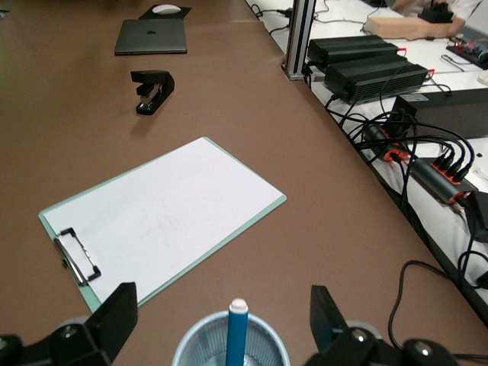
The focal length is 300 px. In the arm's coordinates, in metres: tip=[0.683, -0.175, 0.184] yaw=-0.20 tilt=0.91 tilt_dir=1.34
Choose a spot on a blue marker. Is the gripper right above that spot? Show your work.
Blue marker: at (238, 309)
Going straight down, the gripper lands at: (227, 349)
Gap right in the picture ≈ 0.008 m
Gap up in the picture ≈ 0.020 m
Picture right, in the arm's axes = (cos(yaw), sin(yaw)) = (cos(-0.20), sin(-0.20)) = (0.980, -0.199)
Picture up, in the arm's axes = (-sin(yaw), cos(yaw)) = (0.199, 0.980)
Move = gap right * picture right + gap up * picture up = 0.008 * (0.980, -0.199) + 0.020 * (0.199, 0.980) = (0.012, 0.018) m
Goal = tip + move = (0.683, -0.175) + (0.012, 0.018) = (0.695, -0.157) m
Length of the move = sqrt(0.012^2 + 0.018^2) = 0.022 m
Lined up (within 0.02 m)? 0.022 >= 0.02, so no
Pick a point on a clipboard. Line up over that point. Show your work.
Clipboard: at (141, 228)
Going straight down, the gripper lands at: (227, 349)
Gap right in the picture ≈ -0.129 m
Gap up in the picture ≈ 0.183 m
Picture right, in the arm's axes = (cos(yaw), sin(yaw)) = (cos(-0.20), sin(-0.20)) = (0.980, -0.199)
Picture up, in the arm's axes = (-sin(yaw), cos(yaw)) = (0.199, 0.980)
Move = gap right * picture right + gap up * picture up = -0.129 * (0.980, -0.199) + 0.183 * (0.199, 0.980) = (-0.090, 0.205) m
Goal = tip + move = (0.683, -0.175) + (-0.090, 0.205) = (0.593, 0.030) m
Length of the move = sqrt((-0.090)^2 + 0.205^2) = 0.224 m
Lined up before moving (within 0.02 m)? 0.224 >= 0.02, so no
